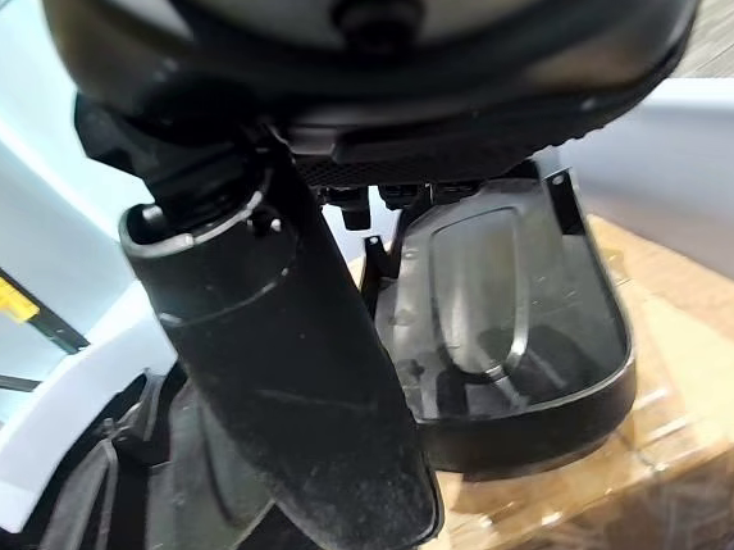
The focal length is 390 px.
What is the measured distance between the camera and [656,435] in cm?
14.7

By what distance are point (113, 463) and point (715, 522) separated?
34.1 cm

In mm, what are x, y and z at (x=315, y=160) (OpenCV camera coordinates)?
(-9, -19, 64)

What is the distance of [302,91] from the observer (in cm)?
4.9

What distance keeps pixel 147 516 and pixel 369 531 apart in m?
0.237

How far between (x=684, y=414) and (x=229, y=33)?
0.187 meters

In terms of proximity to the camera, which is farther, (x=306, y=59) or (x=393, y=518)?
(x=393, y=518)

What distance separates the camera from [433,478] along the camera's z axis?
0.263ft

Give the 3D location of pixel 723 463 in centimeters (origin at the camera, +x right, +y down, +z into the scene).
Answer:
(12.5, 6.6, 13.6)

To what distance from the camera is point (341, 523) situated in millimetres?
74

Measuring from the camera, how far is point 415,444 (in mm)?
75

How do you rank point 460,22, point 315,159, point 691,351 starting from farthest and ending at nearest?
point 691,351 > point 315,159 > point 460,22

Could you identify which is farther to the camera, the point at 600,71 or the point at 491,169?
the point at 491,169

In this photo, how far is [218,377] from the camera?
60 mm

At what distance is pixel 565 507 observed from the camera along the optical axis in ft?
0.479

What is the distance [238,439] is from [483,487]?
0.138m

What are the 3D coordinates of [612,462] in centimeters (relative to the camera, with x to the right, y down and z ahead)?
(9.4, 7.1, 14.8)

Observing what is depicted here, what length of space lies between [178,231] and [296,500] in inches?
2.07

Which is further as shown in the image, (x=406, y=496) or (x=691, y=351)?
(x=691, y=351)

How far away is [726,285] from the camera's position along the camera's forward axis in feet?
0.557

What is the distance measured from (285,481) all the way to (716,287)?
199 mm

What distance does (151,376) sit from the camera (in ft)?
1.252

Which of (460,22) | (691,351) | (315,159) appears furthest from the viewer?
(691,351)
